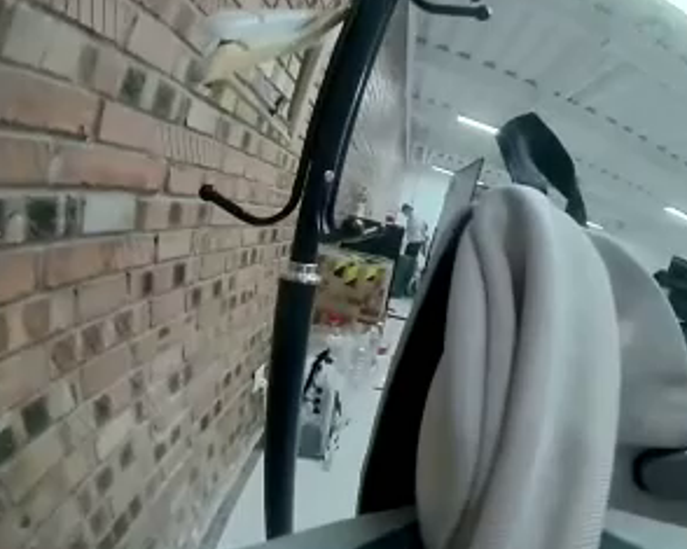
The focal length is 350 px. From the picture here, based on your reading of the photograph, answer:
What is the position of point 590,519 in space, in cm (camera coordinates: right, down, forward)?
(4.9, 5.4, 5.1)

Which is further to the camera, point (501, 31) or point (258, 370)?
point (501, 31)

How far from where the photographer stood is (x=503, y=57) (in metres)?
3.02

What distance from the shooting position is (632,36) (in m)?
1.79

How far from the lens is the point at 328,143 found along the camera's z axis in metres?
0.44

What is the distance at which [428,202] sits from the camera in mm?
4295

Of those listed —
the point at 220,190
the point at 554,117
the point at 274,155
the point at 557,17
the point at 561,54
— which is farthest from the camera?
the point at 554,117

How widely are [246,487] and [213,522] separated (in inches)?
12.17

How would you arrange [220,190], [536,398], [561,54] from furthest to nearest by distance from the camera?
[561,54]
[220,190]
[536,398]

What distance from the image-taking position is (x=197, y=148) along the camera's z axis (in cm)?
72.7

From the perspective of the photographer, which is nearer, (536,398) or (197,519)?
(536,398)

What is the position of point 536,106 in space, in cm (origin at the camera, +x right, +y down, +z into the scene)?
(193.4, -196.6, 340.8)

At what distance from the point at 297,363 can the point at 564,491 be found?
444 mm

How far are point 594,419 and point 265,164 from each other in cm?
109.4

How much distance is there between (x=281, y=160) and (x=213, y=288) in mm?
457

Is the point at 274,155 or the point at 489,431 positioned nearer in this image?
the point at 489,431

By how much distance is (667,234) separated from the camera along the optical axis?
311.7 cm

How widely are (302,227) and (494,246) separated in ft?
1.25

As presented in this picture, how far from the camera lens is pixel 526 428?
6.3 centimetres

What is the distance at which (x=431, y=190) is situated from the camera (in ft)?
14.13

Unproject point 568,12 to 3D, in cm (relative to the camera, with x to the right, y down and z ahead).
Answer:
(137.7, -200.2, 197.4)

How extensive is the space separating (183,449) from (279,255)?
74.4 cm

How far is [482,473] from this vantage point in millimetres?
67
